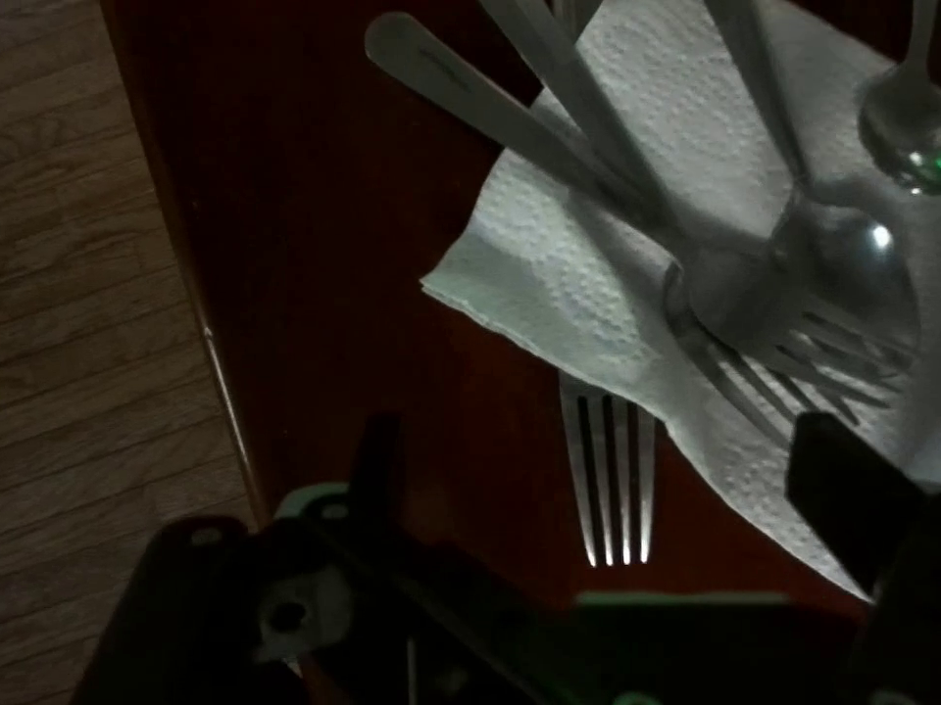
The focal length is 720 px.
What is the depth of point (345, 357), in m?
0.221
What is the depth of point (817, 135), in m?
0.214
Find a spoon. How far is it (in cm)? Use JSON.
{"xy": [911, 128], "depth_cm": 20.2}
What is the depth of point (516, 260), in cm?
21.6
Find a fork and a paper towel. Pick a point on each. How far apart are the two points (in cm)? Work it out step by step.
Fork: pixel (610, 442), depth ≈ 21.3 cm
Paper towel: pixel (549, 270), depth ≈ 21.3 cm
Gap across the image ≈ 5.4 cm
Depth gap = 21.3 - 21.3 = 0.0 cm
Straight-line distance = sqrt(gap across the image^2 + depth gap^2) = sqrt(5.4^2 + 0.0^2) = 5.4 cm
